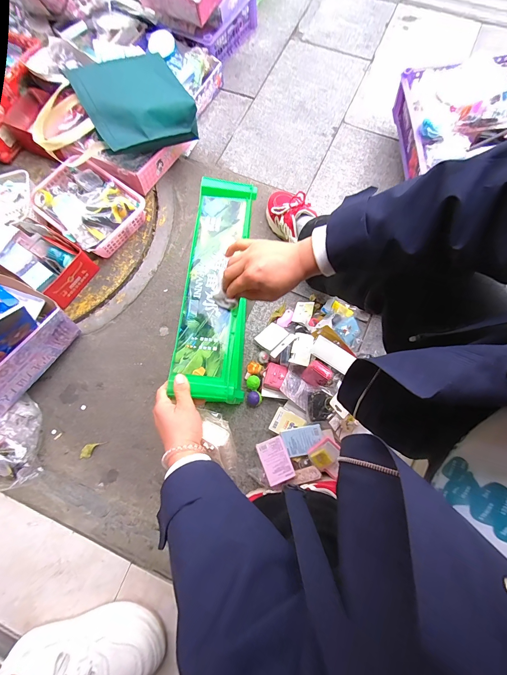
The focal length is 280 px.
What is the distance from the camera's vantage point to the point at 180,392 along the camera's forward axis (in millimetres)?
405

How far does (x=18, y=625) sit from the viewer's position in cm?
47.2

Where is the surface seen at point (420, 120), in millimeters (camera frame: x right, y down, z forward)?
(399, -517, 688)

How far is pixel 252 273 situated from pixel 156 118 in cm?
64.1

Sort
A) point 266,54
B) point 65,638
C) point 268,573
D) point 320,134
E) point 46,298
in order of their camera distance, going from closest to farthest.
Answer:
point 268,573 < point 65,638 < point 46,298 < point 320,134 < point 266,54

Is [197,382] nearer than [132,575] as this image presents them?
Yes

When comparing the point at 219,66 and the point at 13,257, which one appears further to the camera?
the point at 219,66

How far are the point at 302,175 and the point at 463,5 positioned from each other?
2.715 ft

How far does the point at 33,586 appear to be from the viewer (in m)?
0.481

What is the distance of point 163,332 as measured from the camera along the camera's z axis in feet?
2.453

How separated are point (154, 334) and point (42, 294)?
0.867 ft

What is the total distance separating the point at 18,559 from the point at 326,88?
4.626 ft

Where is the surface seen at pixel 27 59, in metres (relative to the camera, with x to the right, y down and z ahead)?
(-0.655, -0.807, 0.853)

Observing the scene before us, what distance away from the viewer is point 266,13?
105.5cm

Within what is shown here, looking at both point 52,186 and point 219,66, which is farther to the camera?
point 219,66

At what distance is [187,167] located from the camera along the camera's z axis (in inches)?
34.67

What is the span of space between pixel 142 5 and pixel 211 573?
1.448 metres

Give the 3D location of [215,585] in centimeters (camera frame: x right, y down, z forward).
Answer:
(-2.9, 19.5, 21.7)

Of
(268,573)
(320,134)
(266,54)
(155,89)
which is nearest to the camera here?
(268,573)

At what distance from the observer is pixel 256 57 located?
3.212 feet

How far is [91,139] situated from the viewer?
793 mm

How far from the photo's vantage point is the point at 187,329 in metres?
0.462

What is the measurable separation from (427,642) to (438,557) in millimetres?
31
